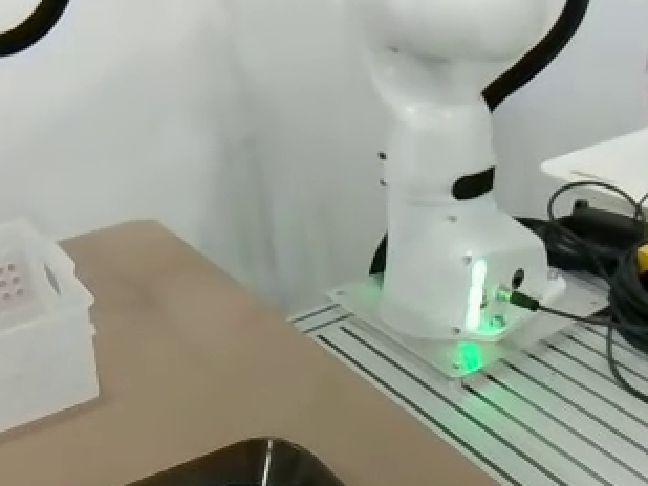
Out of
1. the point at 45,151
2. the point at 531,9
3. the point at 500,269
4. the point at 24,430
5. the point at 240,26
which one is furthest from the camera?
the point at 240,26

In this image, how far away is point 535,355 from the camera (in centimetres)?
75.9

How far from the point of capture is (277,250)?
5.464ft

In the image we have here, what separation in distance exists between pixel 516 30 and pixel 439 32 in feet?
0.222

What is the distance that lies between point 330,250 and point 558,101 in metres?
0.791

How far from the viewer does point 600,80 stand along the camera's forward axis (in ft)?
6.798

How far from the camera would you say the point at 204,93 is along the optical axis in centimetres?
148.0

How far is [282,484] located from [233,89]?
1226mm

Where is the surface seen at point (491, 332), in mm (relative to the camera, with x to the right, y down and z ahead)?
(174, 88, 769)

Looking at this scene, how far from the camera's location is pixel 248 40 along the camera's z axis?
149.9 cm

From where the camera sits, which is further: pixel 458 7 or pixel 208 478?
pixel 458 7

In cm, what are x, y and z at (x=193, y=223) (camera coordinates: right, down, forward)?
(-26.4, -4.3, 154.4)

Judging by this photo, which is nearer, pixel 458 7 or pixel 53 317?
pixel 53 317

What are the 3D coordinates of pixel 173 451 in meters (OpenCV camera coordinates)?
(-0.088, 0.122, 0.428)

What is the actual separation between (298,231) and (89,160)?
1.648 feet

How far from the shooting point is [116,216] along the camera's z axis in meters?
1.451

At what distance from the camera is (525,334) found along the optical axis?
2.555ft

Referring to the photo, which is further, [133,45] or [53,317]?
[133,45]

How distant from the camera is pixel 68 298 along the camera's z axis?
0.487m

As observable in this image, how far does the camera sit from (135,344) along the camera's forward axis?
54.8 centimetres

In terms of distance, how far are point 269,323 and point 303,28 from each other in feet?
3.652

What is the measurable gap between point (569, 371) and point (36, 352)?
0.511 meters

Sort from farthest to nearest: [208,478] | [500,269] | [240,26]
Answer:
[240,26] > [500,269] > [208,478]
